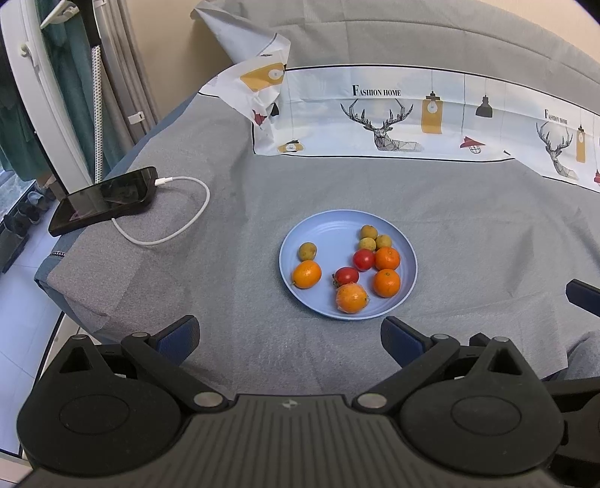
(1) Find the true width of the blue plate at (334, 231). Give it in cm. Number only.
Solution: 19.2
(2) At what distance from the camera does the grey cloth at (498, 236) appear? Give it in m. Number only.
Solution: 0.403
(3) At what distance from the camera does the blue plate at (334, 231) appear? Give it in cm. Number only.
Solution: 43.3
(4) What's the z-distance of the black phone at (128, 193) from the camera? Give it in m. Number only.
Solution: 0.278
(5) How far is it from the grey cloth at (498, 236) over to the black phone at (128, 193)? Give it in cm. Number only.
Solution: 57.8
